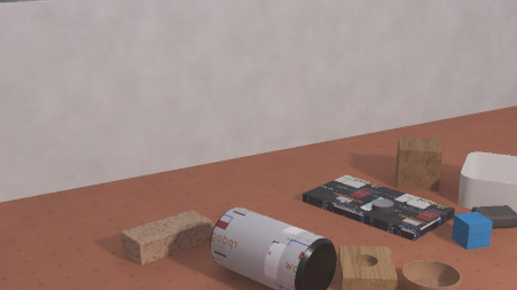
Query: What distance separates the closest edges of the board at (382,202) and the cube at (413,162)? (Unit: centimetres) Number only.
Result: 3
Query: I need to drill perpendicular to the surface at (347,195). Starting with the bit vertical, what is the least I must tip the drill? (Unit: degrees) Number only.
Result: 1
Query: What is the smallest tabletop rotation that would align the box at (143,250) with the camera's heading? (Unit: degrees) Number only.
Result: 50
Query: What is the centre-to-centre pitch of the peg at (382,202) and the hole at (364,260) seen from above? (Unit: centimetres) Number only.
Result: 16
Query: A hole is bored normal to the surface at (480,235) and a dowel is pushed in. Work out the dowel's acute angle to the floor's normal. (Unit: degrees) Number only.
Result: 90
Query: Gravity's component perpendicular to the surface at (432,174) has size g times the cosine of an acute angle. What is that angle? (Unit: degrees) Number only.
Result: 90
